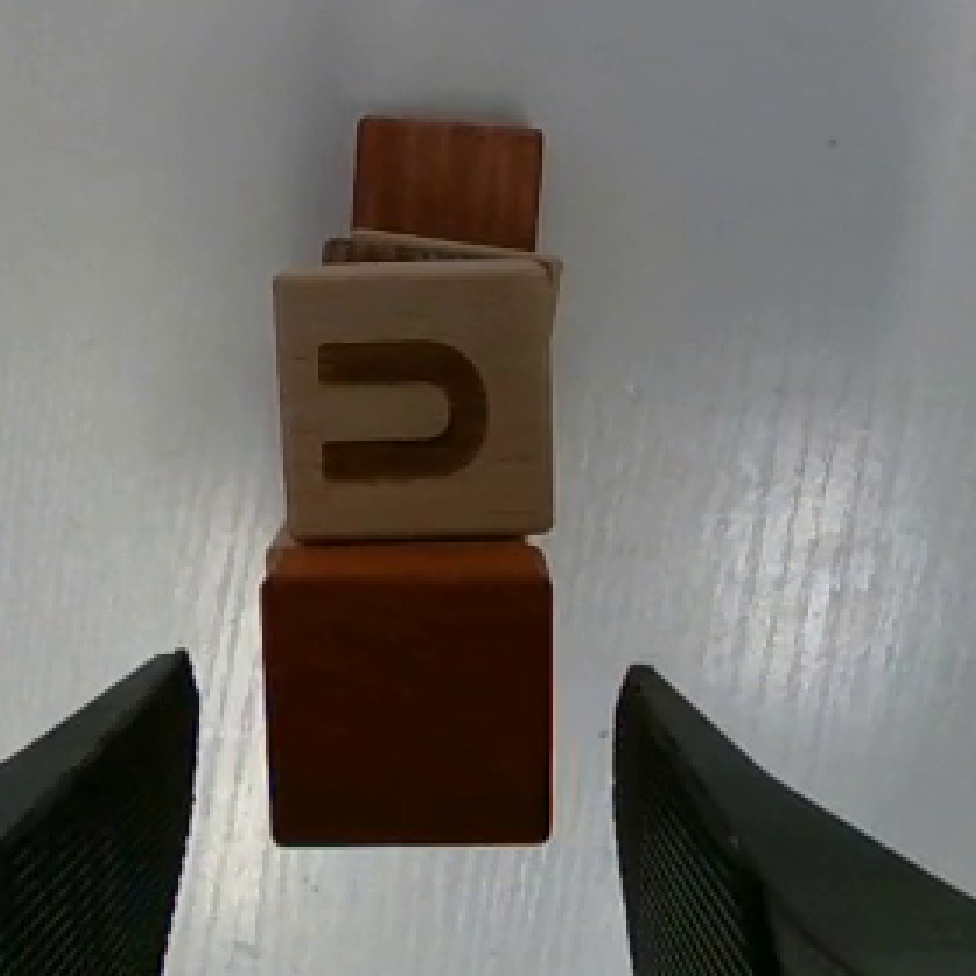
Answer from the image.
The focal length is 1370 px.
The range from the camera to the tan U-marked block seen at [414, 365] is 5.8 in.
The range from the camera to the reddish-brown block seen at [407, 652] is 5.5 in.
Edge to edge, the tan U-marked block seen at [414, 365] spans 1.1 in.
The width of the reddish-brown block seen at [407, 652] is 1.2 in.
